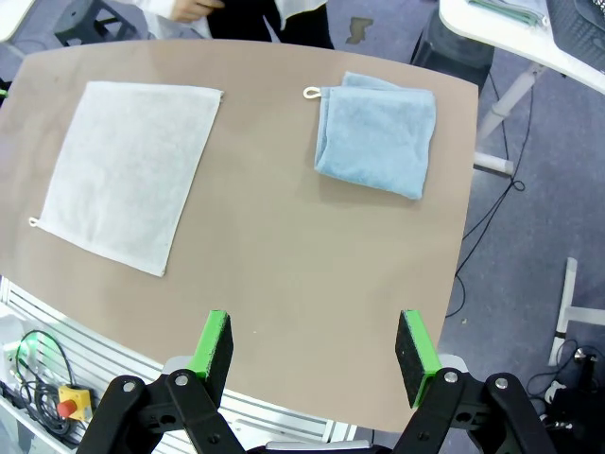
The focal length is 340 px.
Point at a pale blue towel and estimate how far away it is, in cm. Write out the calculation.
Pixel: (375, 132)
Endpoints: (318, 121), (429, 146)
Size in the image = √((429 - 318)² + (146 - 121)²) = 114 px
Actual size ≈ 17.6 cm
Distance from the camera = focal length · actual size / size in the image = 340 · 17.6 / 114 = 52.5 cm
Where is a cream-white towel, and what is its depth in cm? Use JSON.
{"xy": [128, 171], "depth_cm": 56.3}
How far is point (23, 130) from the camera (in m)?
0.626
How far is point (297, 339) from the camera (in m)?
0.494
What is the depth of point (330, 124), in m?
0.514
